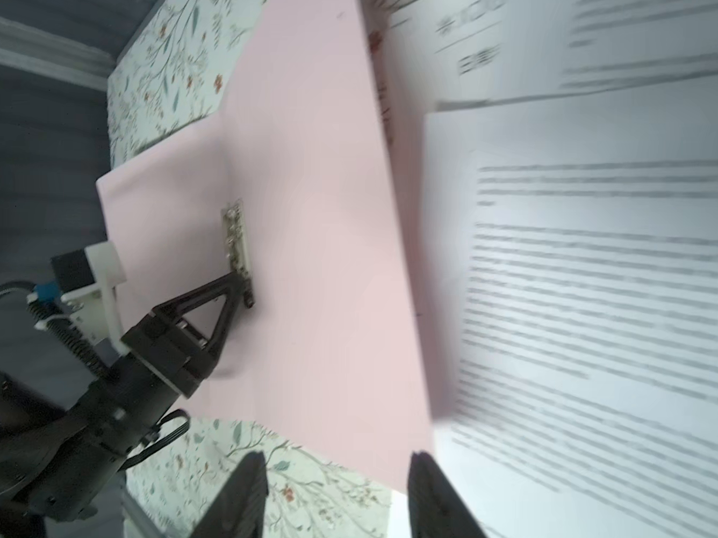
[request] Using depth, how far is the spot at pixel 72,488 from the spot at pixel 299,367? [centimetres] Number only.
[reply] 17
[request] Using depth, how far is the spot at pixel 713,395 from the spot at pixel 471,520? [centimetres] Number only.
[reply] 14
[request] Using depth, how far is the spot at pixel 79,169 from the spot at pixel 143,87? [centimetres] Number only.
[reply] 24
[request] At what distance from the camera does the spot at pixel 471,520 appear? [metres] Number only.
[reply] 0.07
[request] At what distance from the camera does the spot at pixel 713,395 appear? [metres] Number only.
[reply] 0.15
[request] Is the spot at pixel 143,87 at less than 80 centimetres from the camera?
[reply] Yes
